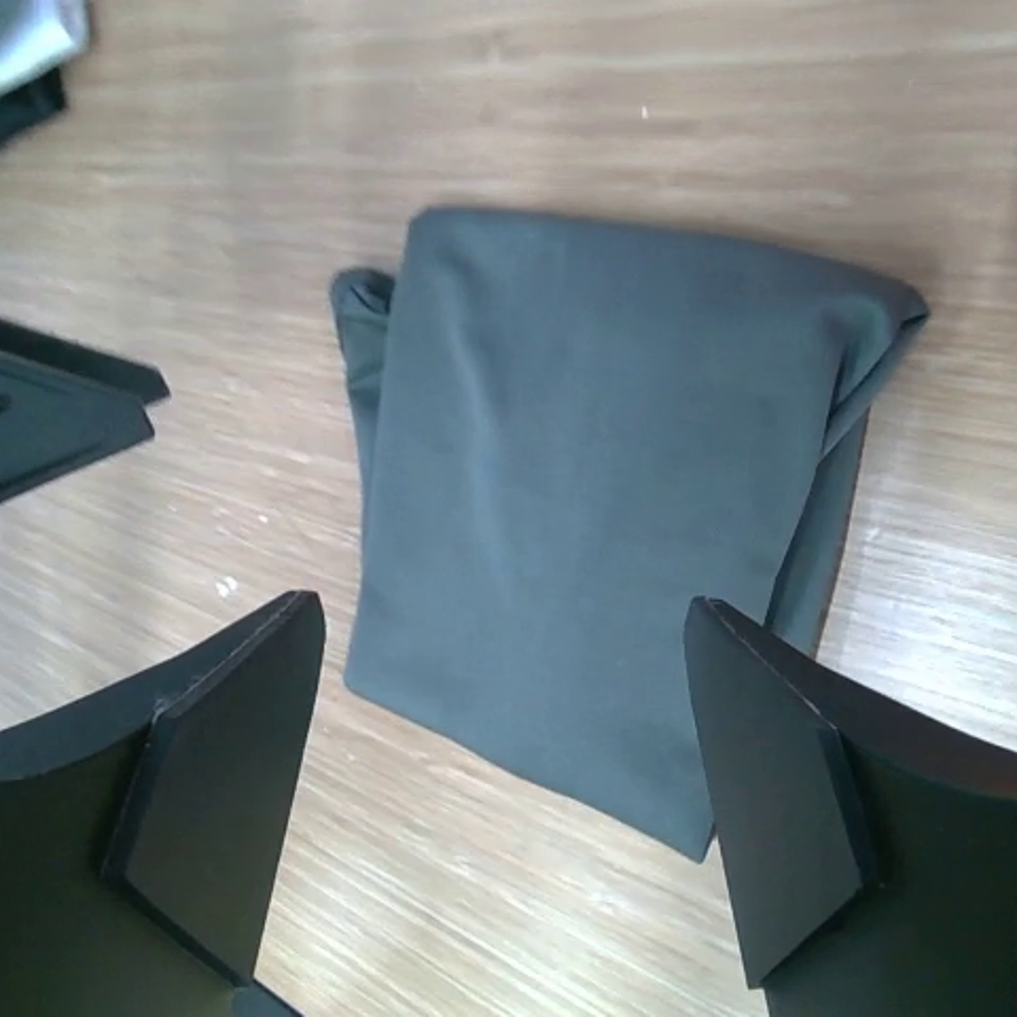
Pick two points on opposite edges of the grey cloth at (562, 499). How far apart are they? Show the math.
Real span ~ 20.6 cm
Endpoints: (477, 753), (654, 229)
Span in pixels = sqrt((654 - 477)**2 + (753 - 229)**2) = 553 px
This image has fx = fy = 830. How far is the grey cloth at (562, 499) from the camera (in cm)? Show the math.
Depth = focal length * real span / span in pixels = 830 * 20.6 / 553 = 30.9 cm
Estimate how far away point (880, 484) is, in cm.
27.0
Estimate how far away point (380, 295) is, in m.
0.351
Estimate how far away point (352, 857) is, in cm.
45.3
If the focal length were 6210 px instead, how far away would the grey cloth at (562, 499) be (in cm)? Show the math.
Depth = focal length * real span / span in pixels = 6210 * 20.6 / 553 = 231.3 cm
